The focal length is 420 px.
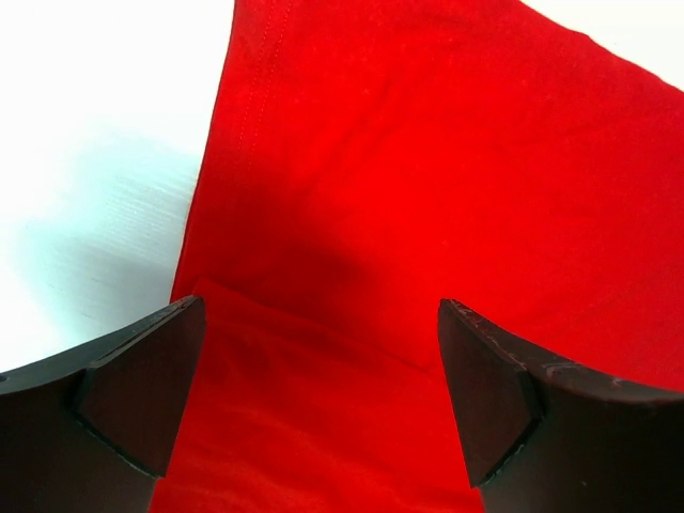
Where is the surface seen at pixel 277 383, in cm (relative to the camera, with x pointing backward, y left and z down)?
(-22.4, 3.0, 6.5)

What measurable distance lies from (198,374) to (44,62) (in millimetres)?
154

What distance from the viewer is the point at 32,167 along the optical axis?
179 millimetres

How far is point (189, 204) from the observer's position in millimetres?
194

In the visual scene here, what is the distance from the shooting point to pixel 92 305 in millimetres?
201

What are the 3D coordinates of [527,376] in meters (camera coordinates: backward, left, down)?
(-0.081, -0.037, 0.022)

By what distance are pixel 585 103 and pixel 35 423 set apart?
0.821 ft

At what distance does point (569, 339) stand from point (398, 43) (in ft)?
0.635

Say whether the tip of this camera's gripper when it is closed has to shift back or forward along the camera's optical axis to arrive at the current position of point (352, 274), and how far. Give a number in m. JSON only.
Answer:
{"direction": "forward", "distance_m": 0.066}

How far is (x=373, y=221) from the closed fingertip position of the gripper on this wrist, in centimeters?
7.5

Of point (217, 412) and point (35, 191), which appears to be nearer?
point (35, 191)

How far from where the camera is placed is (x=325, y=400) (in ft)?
0.762

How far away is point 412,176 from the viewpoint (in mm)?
207

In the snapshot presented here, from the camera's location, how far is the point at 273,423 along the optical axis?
0.230 meters

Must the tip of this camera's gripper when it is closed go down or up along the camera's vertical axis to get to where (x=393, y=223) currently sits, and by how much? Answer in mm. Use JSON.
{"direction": "up", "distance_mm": 35}

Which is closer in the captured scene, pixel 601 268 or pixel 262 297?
pixel 262 297

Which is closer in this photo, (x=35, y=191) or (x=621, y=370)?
(x=35, y=191)

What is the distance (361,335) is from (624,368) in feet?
0.580

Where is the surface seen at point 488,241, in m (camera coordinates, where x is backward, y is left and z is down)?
(-0.223, -0.083, -0.010)

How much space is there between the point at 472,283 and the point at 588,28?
0.136m

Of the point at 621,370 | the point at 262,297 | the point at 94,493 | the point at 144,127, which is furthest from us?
the point at 621,370

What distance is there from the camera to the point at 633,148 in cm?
22.1

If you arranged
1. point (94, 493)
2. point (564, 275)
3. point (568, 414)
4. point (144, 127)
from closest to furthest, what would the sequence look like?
point (568, 414) → point (94, 493) → point (144, 127) → point (564, 275)

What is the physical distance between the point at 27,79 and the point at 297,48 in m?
0.112

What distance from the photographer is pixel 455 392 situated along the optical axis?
0.128 metres

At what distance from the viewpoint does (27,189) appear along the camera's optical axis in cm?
18.2

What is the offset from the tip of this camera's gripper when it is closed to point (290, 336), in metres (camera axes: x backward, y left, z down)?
(-0.069, 0.017, 0.023)
